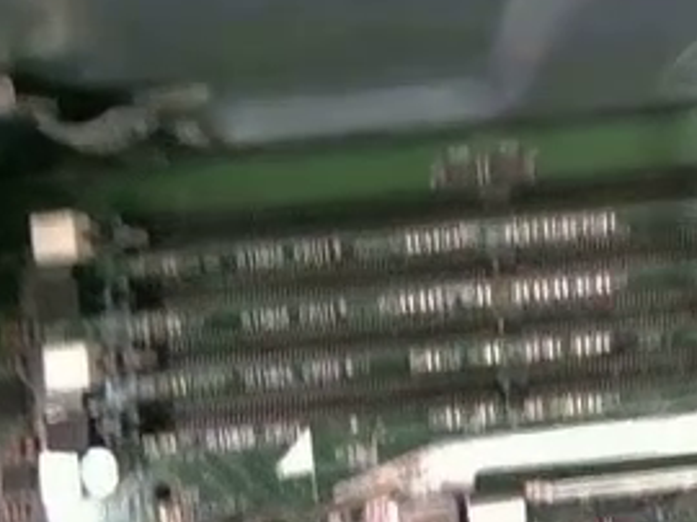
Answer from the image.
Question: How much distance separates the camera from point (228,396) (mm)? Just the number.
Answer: 176

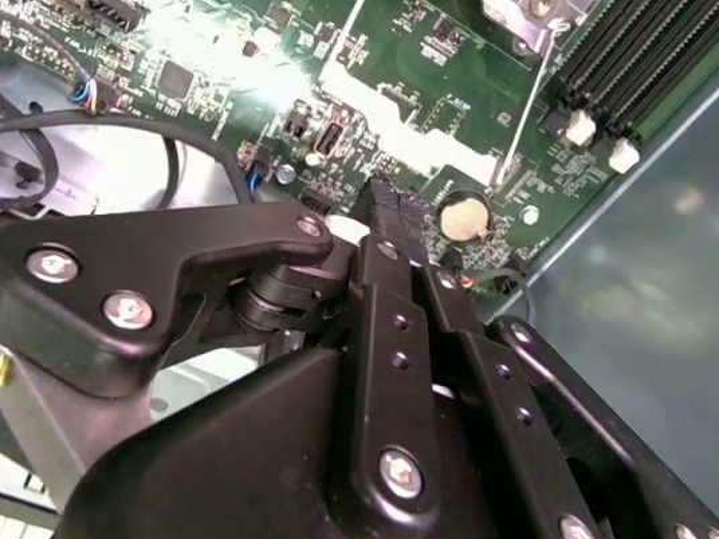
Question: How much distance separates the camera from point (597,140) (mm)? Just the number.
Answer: 184

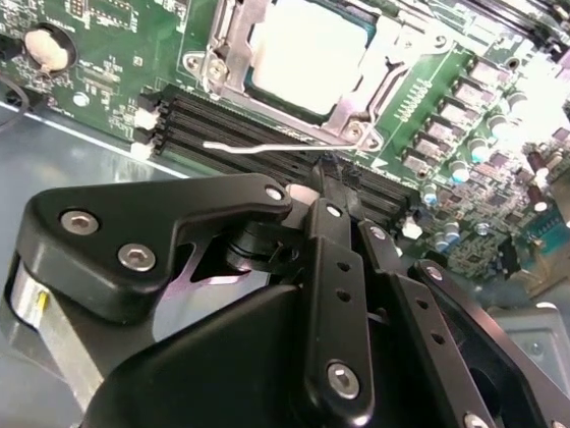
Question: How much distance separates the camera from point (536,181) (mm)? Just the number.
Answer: 198

